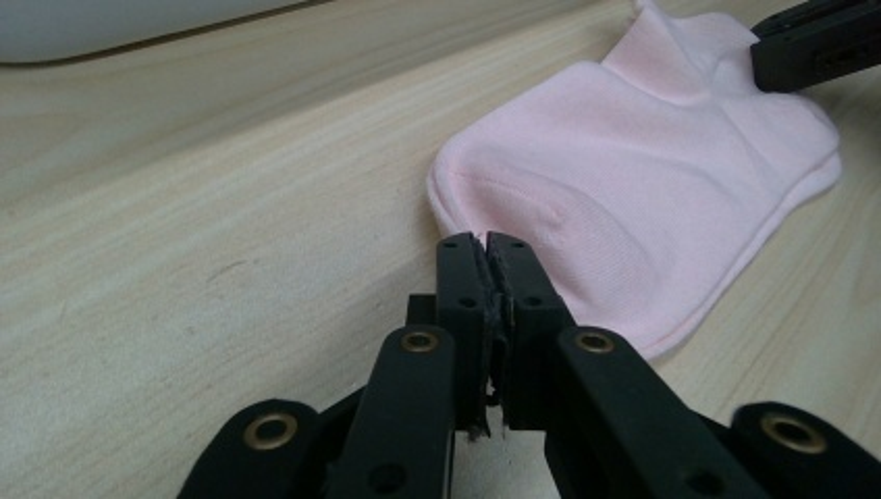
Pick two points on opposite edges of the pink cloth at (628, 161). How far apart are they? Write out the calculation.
Real span ≈ 8.7 cm
Edge pixels: (544, 81), (741, 269)
Span in the image = √((741 - 544)² + (269 - 81)²) = 272 px
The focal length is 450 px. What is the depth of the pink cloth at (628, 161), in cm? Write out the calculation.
Depth = focal length × real span / span in the image = 450 × 8.7 / 272 = 14.4 cm
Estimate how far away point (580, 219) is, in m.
0.112
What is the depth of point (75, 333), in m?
0.092
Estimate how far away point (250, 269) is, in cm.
10.7
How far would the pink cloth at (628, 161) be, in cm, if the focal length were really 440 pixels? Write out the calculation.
Depth = focal length × real span / span in the image = 440 × 8.7 / 272 = 14.1 cm
